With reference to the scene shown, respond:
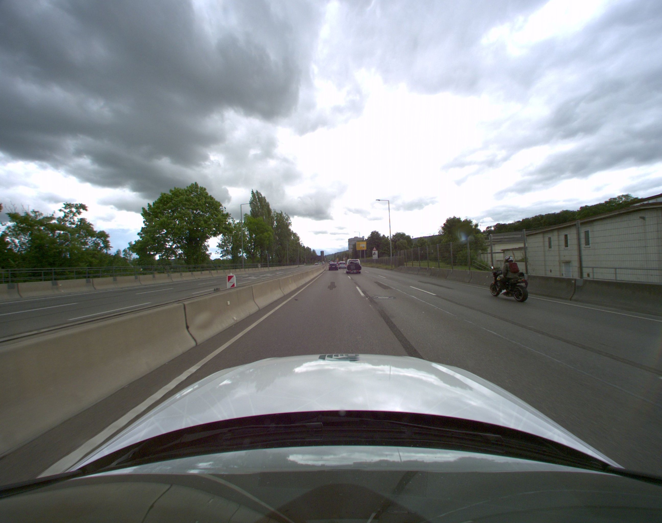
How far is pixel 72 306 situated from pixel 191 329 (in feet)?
30.3

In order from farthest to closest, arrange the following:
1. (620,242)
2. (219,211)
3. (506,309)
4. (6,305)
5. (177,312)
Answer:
(219,211), (620,242), (6,305), (506,309), (177,312)

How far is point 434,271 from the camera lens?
22518mm

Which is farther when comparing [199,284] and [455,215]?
[455,215]

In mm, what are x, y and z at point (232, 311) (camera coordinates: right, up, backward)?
(-2688, -1318, -6423)

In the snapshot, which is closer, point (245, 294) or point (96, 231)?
point (245, 294)

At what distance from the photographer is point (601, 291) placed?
27.1 ft

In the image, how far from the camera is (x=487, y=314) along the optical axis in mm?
6989

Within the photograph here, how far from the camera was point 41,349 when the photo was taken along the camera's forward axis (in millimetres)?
2409

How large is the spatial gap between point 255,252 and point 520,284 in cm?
5497

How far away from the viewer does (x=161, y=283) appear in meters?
20.6

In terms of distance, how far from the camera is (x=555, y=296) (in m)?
9.76

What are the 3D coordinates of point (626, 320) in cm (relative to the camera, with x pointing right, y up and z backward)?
(715, -148, -608)

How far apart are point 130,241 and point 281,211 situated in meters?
56.1

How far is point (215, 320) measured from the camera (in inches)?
220

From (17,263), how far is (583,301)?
30.4m

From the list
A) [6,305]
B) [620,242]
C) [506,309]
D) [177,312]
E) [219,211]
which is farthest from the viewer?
[219,211]

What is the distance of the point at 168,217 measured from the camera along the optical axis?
28579 millimetres

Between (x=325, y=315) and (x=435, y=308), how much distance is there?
3566 millimetres

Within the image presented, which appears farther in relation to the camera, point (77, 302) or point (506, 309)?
point (77, 302)

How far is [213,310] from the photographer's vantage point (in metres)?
5.58

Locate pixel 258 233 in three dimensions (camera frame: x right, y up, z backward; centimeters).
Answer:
(-1834, 619, -5863)

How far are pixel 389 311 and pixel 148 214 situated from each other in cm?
3370
